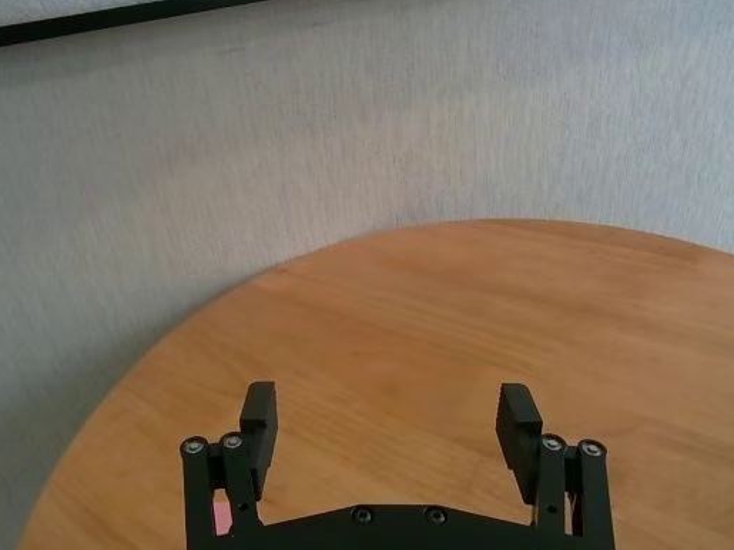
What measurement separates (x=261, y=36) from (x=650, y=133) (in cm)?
54.5

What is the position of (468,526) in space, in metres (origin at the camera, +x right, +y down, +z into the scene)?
(0.019, 0.048, 0.109)

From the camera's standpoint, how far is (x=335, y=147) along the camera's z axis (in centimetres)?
52.5

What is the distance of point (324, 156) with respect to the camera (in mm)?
524

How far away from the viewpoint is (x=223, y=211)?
50.0 cm

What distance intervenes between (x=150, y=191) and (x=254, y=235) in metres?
0.105

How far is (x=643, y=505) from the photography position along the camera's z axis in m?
0.306

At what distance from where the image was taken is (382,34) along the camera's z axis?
496 millimetres

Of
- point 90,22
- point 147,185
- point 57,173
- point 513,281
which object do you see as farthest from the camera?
point 513,281

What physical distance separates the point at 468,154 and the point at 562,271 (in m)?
0.181

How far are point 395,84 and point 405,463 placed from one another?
0.346 meters

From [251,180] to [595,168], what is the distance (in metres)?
0.454

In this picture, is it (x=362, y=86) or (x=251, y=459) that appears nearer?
(x=251, y=459)

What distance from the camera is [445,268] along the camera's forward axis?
51.5 centimetres

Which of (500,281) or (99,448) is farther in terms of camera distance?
(500,281)

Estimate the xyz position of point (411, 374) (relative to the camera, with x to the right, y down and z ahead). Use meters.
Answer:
(0.032, 0.071, 0.406)

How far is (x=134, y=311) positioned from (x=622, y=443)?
0.404 meters

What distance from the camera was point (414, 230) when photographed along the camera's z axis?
0.580 meters

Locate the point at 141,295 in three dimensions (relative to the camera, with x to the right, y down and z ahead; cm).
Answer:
(-20.3, 1.9, 49.9)

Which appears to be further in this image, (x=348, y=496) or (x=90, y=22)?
(x=90, y=22)

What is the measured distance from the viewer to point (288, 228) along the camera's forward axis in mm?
541

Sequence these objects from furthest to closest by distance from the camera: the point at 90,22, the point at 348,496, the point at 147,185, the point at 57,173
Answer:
the point at 147,185
the point at 57,173
the point at 90,22
the point at 348,496

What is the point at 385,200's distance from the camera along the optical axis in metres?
0.581
